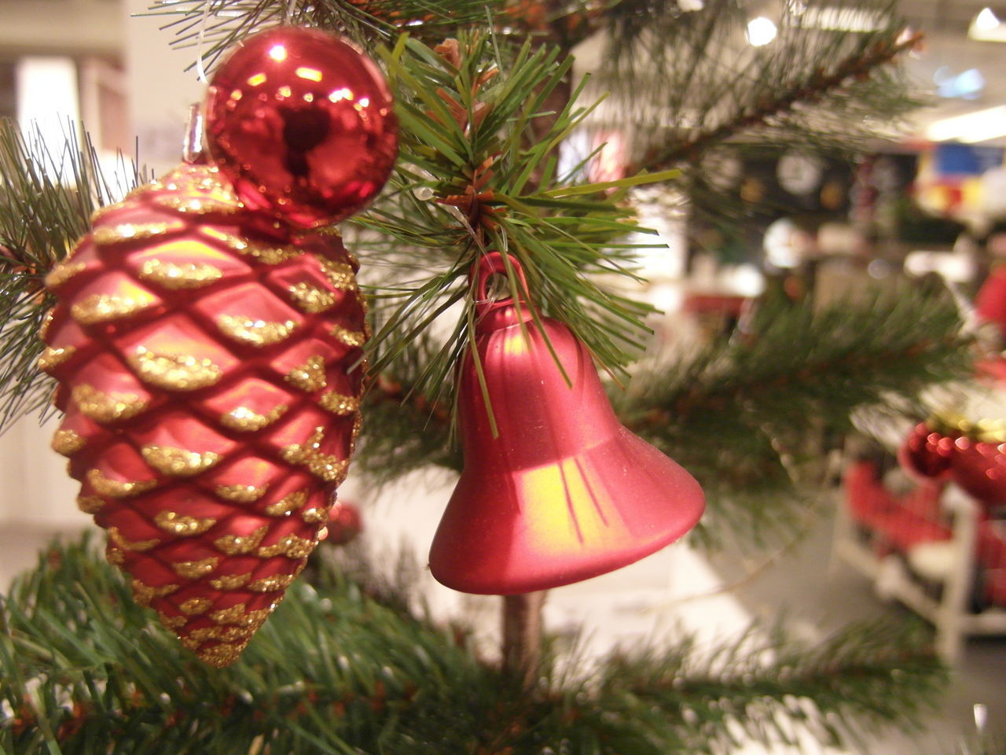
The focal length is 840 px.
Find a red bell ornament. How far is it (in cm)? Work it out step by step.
Location: (547, 464)
Edge pixels: (490, 255), (581, 579)
Apparent size = sqrt((581 - 490)^2 + (579 - 255)^2) = 337 px
Real size: about 7.6 cm
Distance from the camera = focal length * real size / apparent size = 840 * 7.6 / 337 = 18.9 cm
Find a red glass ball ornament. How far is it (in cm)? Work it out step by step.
Location: (301, 125)
Edge pixels: (243, 44), (359, 208)
Apparent size = sqrt((359 - 243)^2 + (208 - 44)^2) = 201 px
Real size: about 3.7 cm
Distance from the camera = focal length * real size / apparent size = 840 * 3.7 / 201 = 15.5 cm
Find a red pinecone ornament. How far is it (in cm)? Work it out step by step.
Location: (204, 399)
Edge pixels: (189, 165), (225, 664)
Apparent size = sqrt((225 - 189)^2 + (664 - 165)^2) = 500 px
Real size: about 9.5 cm
Distance from the camera = focal length * real size / apparent size = 840 * 9.5 / 500 = 16.0 cm
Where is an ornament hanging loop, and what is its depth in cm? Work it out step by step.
Location: (495, 303)
Edge pixels: (494, 252), (504, 326)
Apparent size = sqrt((504 - 494)^2 + (326 - 252)^2) = 75 px
Real size: about 1.7 cm
Distance from the camera = focal length * real size / apparent size = 840 * 1.7 / 75 = 19.0 cm
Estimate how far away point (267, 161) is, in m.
0.154
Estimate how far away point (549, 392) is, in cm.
19.1
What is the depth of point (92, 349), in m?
0.157
